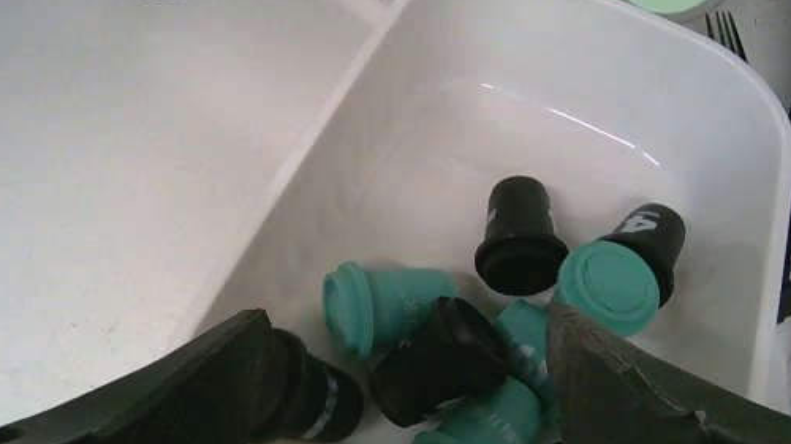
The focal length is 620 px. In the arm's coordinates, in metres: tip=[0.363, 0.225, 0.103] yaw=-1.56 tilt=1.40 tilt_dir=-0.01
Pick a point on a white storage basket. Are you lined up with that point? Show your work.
White storage basket: at (418, 18)
Spot straight below the gripper: (367, 408)
Gap right in the image ~ 0.015 m
Gap up in the image ~ 0.148 m
Image right, in the arm's axes = (cos(yaw), sin(yaw)) = (cos(-1.56), sin(-1.56)) = (0.011, -1.000)
Image up, in the arm's axes = (-sin(yaw), cos(yaw)) = (1.000, 0.011)
Move = gap right * image right + gap up * image up = 0.015 * (0.011, -1.000) + 0.148 * (1.000, 0.011) = (0.148, -0.013) m
New position = tip + move = (0.363, 0.225) + (0.148, -0.013) = (0.511, 0.212) m
Distance to move = sqrt(0.148**2 + (-0.013)**2) = 0.149 m
Lined up (within 0.02 m)? 0.149 >= 0.02, so no
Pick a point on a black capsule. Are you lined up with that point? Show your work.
Black capsule: at (320, 406)
Spot straight below the gripper: (367, 408)
Gap right in the image ~ -0.015 m
Gap up in the image ~ -0.005 m
Image right, in the arm's axes = (cos(yaw), sin(yaw)) = (cos(-1.56), sin(-1.56)) = (0.011, -1.000)
Image up, in the arm's axes = (-sin(yaw), cos(yaw)) = (1.000, 0.011)
Move = gap right * image right + gap up * image up = -0.015 * (0.011, -1.000) + (-0.005) * (1.000, 0.011) = (-0.005, 0.015) m
New position = tip + move = (0.363, 0.225) + (-0.005, 0.015) = (0.358, 0.240) m
Distance to move = sqrt((-0.005)**2 + 0.015**2) = 0.016 m
Lined up (within 0.02 m)? 0.016 < 0.02, so yes
